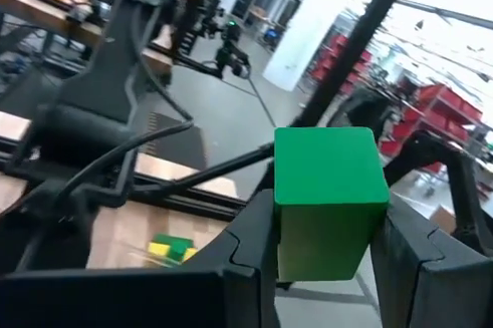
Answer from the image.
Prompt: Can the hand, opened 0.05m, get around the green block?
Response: Yes

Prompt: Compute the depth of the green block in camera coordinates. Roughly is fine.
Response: The green block is at a depth of 0.09m.

